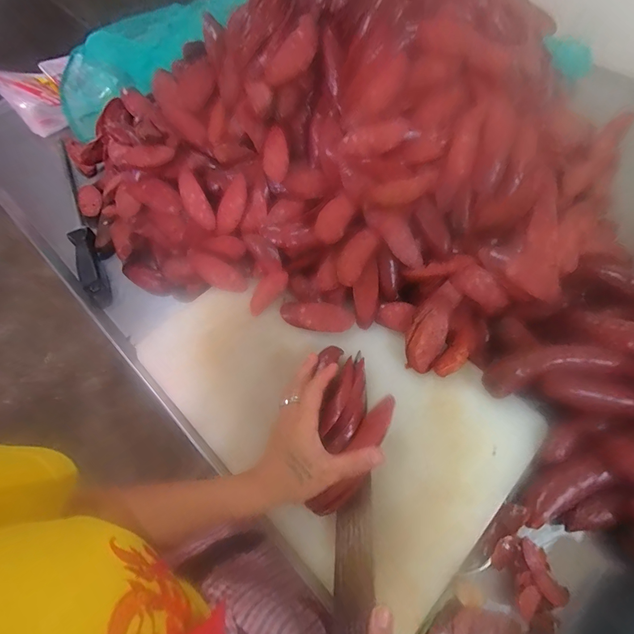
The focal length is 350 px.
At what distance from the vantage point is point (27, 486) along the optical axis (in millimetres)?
240

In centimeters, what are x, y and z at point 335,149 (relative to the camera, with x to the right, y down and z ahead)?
(2.5, -22.2, 46.9)

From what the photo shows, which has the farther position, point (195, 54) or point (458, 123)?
point (195, 54)

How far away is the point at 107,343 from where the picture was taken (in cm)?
137.9

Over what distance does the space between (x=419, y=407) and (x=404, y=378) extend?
0.040 m

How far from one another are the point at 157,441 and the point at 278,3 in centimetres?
125.8

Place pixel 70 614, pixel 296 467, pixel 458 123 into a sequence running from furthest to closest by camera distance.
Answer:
pixel 458 123, pixel 296 467, pixel 70 614

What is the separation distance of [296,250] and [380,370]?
0.650 feet

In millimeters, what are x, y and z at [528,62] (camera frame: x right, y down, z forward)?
(294, -353, 492)

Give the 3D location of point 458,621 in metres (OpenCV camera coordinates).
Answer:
(0.139, 0.297, 0.345)

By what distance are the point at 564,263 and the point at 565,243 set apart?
28 millimetres

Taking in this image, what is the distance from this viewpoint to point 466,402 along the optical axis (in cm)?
42.2

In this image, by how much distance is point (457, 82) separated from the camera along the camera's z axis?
1.492ft

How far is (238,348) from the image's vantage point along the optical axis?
482mm

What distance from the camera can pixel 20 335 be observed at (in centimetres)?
149.5

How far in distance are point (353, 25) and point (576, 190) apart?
38.9 centimetres

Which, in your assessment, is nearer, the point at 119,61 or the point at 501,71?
the point at 501,71

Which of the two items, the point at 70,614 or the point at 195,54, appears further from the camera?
the point at 195,54

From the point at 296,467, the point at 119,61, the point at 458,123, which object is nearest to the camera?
the point at 296,467

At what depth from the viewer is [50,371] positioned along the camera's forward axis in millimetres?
1386

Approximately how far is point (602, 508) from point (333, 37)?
62.5 centimetres

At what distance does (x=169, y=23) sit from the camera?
852 millimetres

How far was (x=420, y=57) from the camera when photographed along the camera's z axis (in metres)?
0.437
